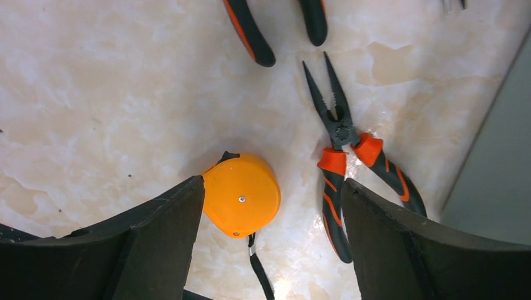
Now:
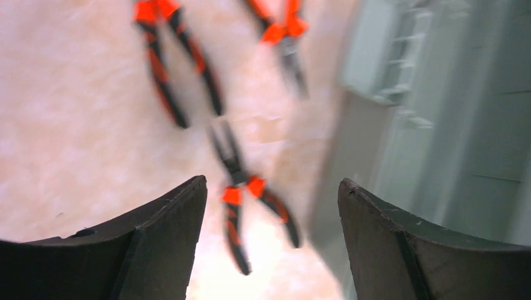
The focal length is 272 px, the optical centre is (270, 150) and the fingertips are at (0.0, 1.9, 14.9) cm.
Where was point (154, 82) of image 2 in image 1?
[221, 1]
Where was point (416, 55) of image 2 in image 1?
out of view
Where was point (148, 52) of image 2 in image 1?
out of view
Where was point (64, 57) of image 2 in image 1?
out of view
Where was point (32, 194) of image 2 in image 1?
[99, 151]
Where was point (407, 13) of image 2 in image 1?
out of view
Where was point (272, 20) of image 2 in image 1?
out of view
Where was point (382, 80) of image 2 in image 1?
out of view
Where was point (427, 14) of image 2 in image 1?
out of view
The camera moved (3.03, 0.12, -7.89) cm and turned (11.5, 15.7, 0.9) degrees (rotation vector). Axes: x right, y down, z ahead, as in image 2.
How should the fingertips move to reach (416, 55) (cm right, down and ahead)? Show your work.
In image 1: out of view, so can't triangulate
Depth ~ 21.1 cm
Right of the camera ~ 11.5 cm
Down from the camera ~ -7.5 cm
Offset = (right, down, depth) - fingertips = (11.5, -7.5, 21.1) - (0.0, 1.9, 14.9) = (11.5, -9.4, 6.2) cm
Is that point where the fingertips would close? no
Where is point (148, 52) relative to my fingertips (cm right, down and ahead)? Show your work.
In image 1: out of view, so can't triangulate
Depth ~ 24.1 cm
Right of the camera = (x - centre x) * depth / focal length = (148 - 270) * 24.1 / 272 = -10.8 cm
Down from the camera = (y - centre y) * depth / focal length = (52 - 150) * 24.1 / 272 = -8.7 cm
Offset = (right, down, depth) - fingertips = (-10.8, -8.7, 24.1) - (0.0, 1.9, 14.9) = (-10.8, -10.6, 9.2) cm
Is that point where the fingertips would close? no
